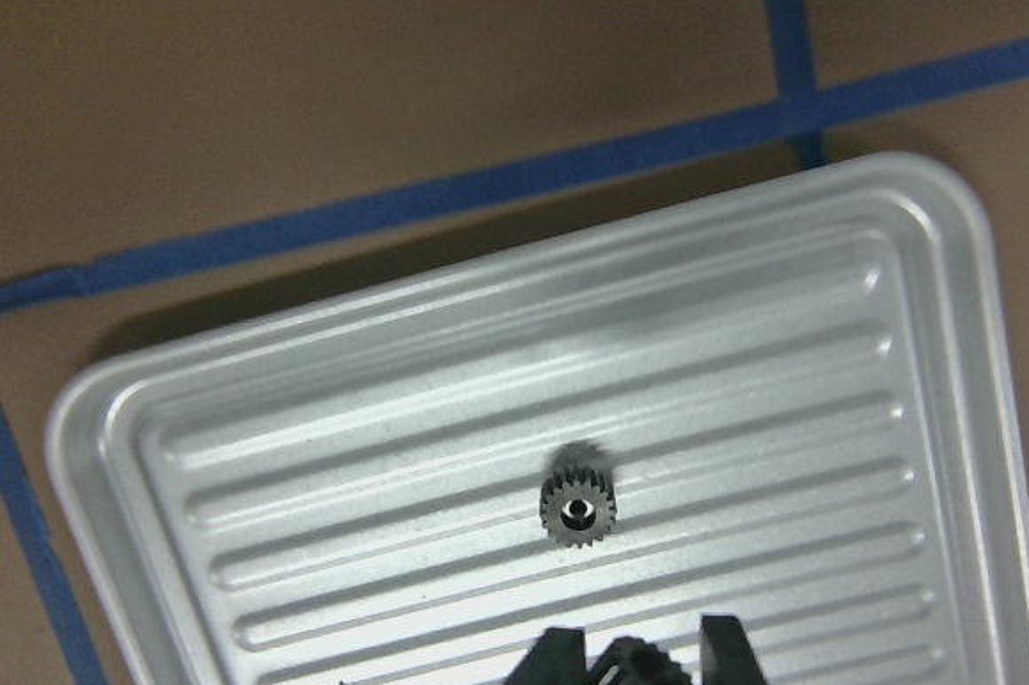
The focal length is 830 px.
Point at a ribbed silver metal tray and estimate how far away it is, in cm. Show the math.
Location: (297, 490)
Edges: (93, 575), (1018, 447)
Apparent span = √((1018 − 93)² + (575 − 447)²) = 934 px
Real span ≈ 26.3 cm
Depth = focal length × real span ÷ apparent span = 830 × 26.3 ÷ 934 = 23.4 cm
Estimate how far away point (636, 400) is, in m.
0.23
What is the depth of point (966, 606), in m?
0.24
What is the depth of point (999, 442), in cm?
23.1
